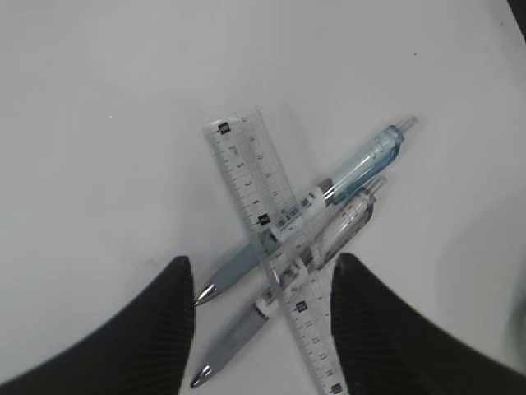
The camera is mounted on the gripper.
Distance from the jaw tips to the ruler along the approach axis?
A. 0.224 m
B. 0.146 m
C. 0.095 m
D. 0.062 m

C

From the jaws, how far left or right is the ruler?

0.005 m left

